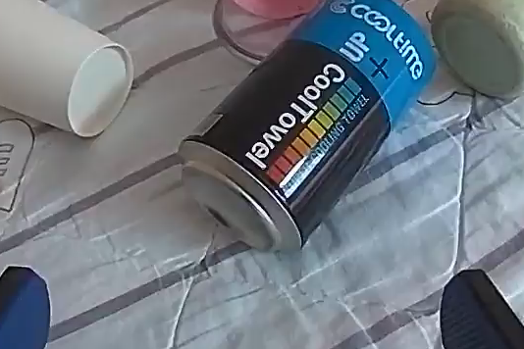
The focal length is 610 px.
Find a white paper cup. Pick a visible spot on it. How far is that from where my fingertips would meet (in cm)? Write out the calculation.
Where the fingertips would meet: at (246, 288), depth ≈ 12.9 cm
White paper cup: at (16, 53), depth ≈ 30.9 cm
Ahead = object depth − fingertip depth = 30.9 − 12.9 = 18.0 cm
Right of the fingertips ≈ -12.2 cm
Down from the fingertips ≈ -7.3 cm
Straight-line distance = √(ahead² + right² + down²) = √(18.0² + (-12.2)² + (-7.3)²) = 22.9 cm
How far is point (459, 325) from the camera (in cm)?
10.6
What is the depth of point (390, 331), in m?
0.223
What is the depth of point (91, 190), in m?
0.302
